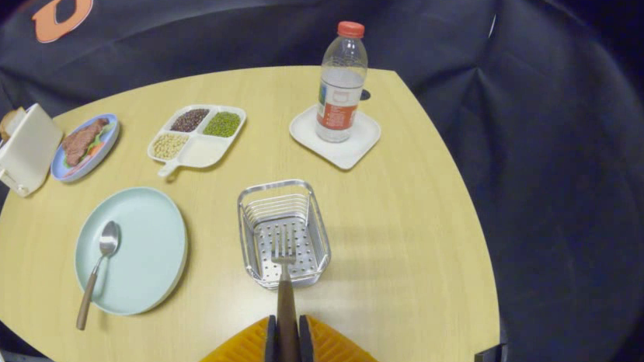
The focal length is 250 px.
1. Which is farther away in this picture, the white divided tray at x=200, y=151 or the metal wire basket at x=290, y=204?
The white divided tray.
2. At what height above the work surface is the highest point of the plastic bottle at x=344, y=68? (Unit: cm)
Roughly 22.3 centimetres.
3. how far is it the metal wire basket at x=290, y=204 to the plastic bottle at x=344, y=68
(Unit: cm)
Roughly 20.7 centimetres.
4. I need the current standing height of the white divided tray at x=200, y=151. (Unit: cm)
Roughly 1.6 centimetres.
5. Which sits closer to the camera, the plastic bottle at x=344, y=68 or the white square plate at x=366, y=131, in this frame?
The plastic bottle.
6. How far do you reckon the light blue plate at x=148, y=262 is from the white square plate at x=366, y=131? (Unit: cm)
Roughly 42.0 centimetres.
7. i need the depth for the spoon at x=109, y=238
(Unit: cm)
Roughly 29.6 centimetres.
